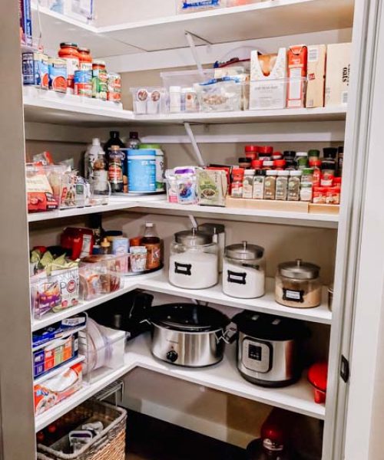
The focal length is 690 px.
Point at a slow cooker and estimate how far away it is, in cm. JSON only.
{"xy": [188, 334], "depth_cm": 276.5}
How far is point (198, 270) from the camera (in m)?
2.78
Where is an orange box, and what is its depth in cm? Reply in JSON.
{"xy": [296, 73], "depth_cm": 246.5}
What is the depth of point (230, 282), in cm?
271.0
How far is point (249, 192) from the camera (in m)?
2.61
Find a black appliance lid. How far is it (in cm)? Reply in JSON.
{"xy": [188, 317], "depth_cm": 287.3}
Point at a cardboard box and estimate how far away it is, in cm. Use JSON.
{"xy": [338, 74], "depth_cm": 241.8}
